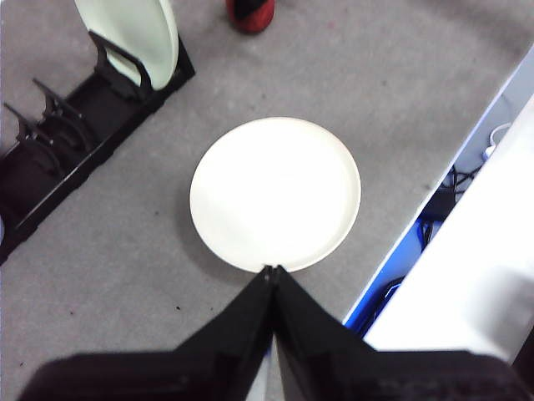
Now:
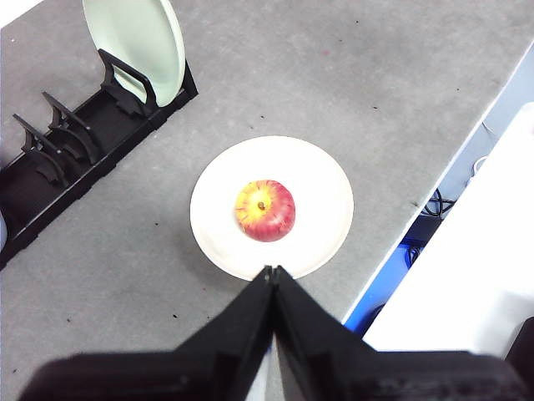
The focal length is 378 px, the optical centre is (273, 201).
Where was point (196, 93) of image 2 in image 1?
[193, 73]
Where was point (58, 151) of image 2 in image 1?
[51, 141]
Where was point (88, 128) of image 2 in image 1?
[80, 115]
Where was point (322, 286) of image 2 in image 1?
[329, 275]
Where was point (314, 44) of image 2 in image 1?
[318, 15]
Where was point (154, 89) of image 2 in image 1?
[148, 71]
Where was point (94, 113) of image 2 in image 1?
[88, 98]
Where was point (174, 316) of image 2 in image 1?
[177, 308]
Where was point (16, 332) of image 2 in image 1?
[20, 326]
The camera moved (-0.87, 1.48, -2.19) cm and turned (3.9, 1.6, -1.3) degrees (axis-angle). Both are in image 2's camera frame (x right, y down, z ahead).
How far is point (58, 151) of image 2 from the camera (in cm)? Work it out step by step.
Match in image 1: (51, 141)
Lens distortion: small
With the camera's turn undone = (51, 141) rotated by (-3.9, -1.6, 1.3) degrees = (40, 161)
Shift in x = 40 - 58 = -18 px
Pixels from centre = 40 - 273 = -233 px
Depth = (focal length × move right - pixels from centre × move ahead) / shift = (378 × (-0.87) - (-233) × (-2.19)) / (-18) = (-328.86 - 510.27) / (-18) = -839.13 / (-18) = 46.6 cm
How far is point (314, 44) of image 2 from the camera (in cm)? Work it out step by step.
Match in image 1: (318, 15)
Lens distortion: small
With the camera's turn undone = (318, 15) rotated by (-3.9, -1.6, 1.3) degrees = (310, 47)
Shift in x = 310 - 314 = -4 px, too small to triangulate
Depth by eye ≈ 61.8 cm
